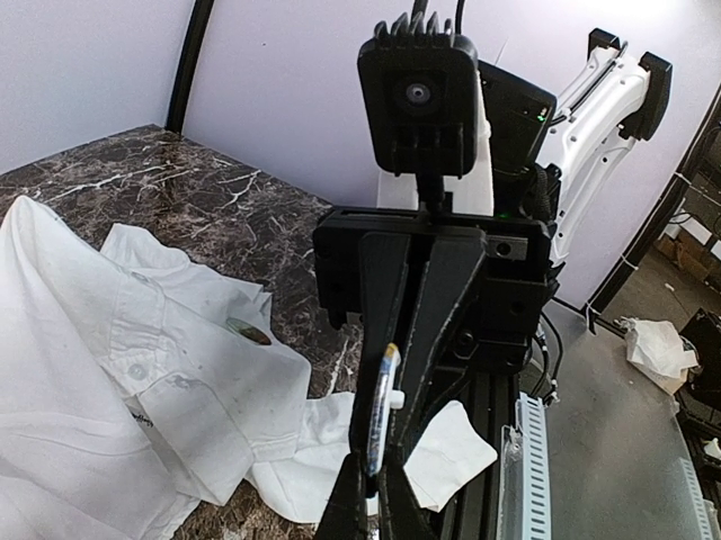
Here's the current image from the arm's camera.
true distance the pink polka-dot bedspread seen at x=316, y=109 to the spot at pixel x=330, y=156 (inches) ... Pink polka-dot bedspread not visible.
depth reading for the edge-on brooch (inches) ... 4
